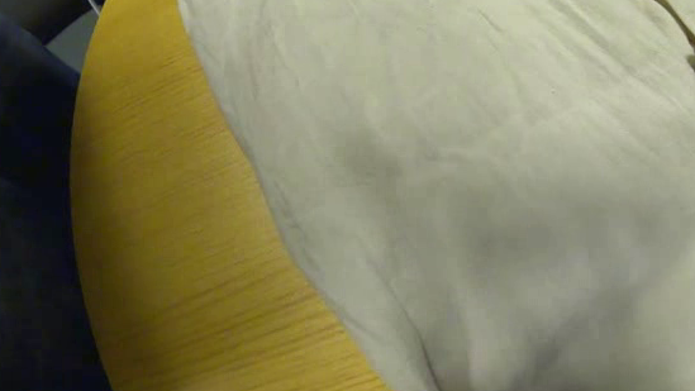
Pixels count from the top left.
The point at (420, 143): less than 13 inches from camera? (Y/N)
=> Y
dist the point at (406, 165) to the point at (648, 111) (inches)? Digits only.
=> 4.4
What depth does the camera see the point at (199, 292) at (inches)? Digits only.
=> 6.2
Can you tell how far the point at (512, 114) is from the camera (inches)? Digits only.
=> 5.9
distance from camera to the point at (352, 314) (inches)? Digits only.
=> 5.5
